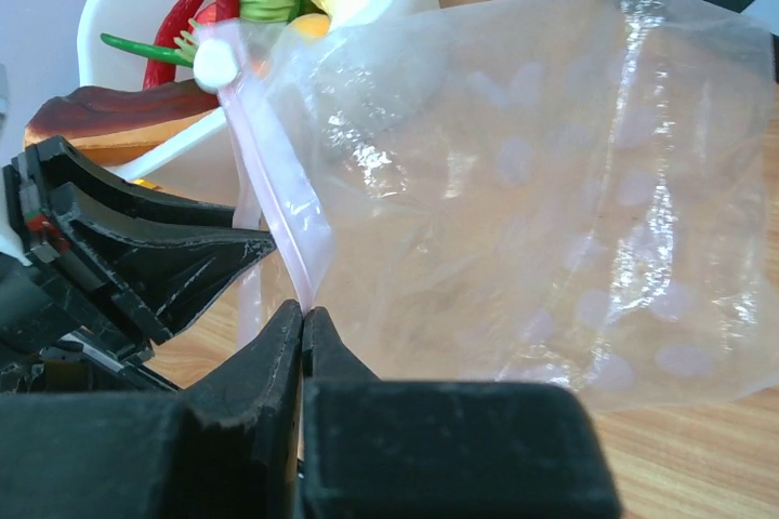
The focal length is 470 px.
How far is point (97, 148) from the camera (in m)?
0.347
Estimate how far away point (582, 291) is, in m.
0.315
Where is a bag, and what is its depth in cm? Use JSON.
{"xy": [498, 150], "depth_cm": 37.4}
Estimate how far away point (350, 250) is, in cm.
39.0
